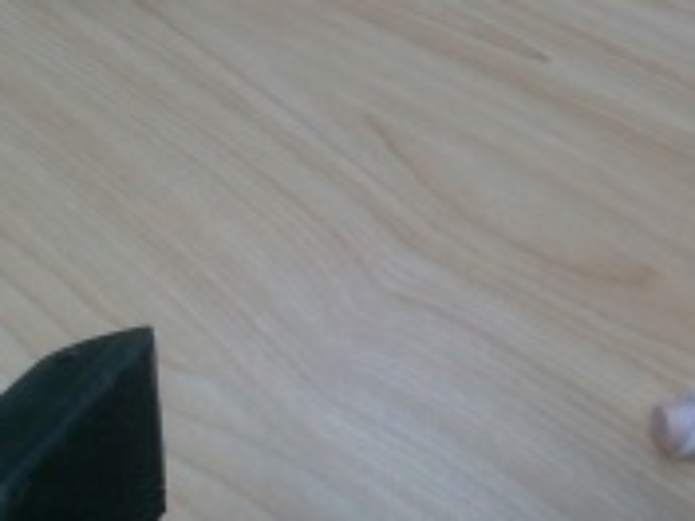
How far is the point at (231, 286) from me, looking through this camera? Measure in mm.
Close to 219 mm.
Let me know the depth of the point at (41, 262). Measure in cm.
Approximately 22.9 cm.
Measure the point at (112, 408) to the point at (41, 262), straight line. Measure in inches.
Just about 6.1 in.
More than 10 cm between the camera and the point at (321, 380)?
yes
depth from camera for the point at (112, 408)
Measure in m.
Its depth is about 0.085 m.
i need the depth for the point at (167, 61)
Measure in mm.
About 286 mm from the camera.
